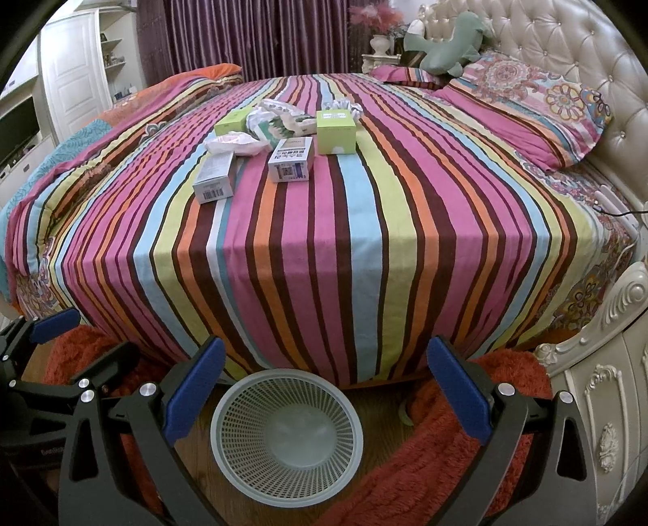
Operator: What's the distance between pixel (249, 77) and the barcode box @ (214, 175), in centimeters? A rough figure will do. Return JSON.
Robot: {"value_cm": 293}
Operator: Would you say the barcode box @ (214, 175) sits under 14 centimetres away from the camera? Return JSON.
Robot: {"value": false}
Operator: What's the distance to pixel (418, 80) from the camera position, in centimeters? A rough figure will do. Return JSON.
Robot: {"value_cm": 85}
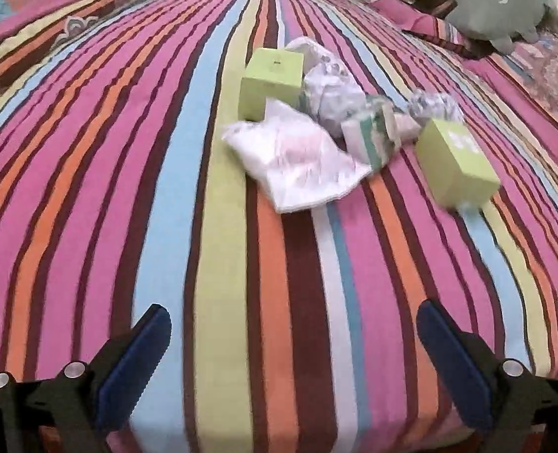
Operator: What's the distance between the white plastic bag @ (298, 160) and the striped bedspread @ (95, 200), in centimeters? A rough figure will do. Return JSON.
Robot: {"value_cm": 15}
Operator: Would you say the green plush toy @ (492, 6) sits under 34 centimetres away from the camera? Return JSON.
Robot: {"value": false}
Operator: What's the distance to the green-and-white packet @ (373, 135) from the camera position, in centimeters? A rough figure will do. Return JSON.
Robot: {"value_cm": 24}
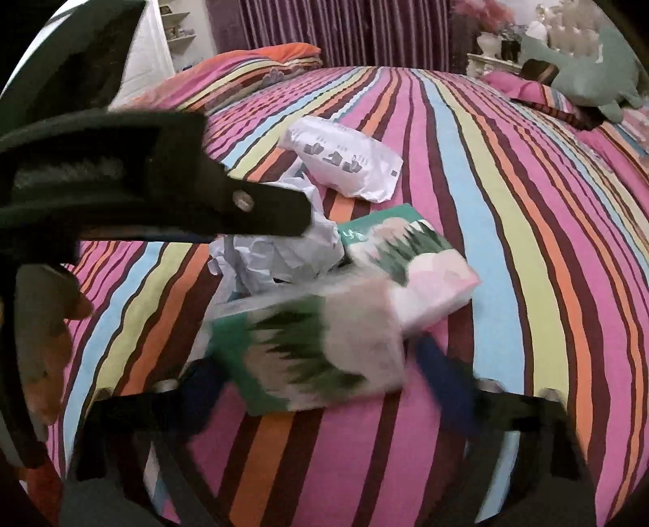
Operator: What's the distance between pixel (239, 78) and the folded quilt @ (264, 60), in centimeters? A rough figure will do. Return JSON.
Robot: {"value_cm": 23}
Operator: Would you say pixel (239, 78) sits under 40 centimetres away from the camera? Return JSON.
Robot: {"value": false}
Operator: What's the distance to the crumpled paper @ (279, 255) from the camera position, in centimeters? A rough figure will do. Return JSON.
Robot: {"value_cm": 10}
